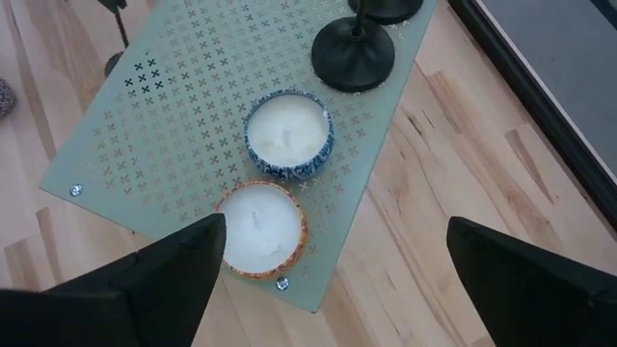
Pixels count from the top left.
Question: Which side of the gripper, from the camera's view, would an incorrect description put the orange-rimmed tin candle at <260, 229> on, right or left?
Answer: right

Question: Which of the blue-patterned tin candle at <288, 134> or the orange-rimmed tin candle at <260, 229> has the larger y coordinate if y increases upward in the image?
Answer: the blue-patterned tin candle

